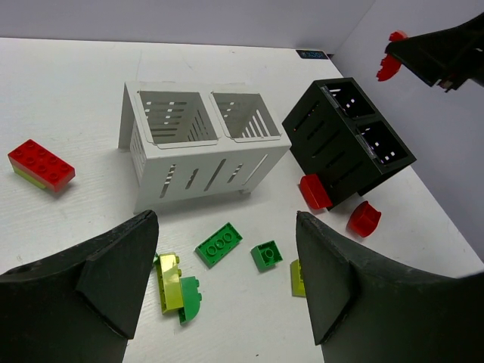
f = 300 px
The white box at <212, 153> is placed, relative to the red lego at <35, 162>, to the right in this shot.
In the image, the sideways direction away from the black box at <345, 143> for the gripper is left.
